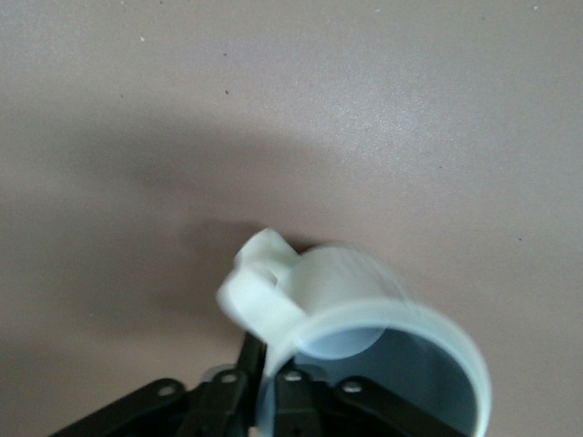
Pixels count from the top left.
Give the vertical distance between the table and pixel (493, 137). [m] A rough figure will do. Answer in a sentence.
Measured up from the table, pixel (493, 137) is at 0.00 metres.

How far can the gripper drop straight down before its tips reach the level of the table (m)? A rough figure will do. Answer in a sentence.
The tool tip's height over the table is 0.05 metres.

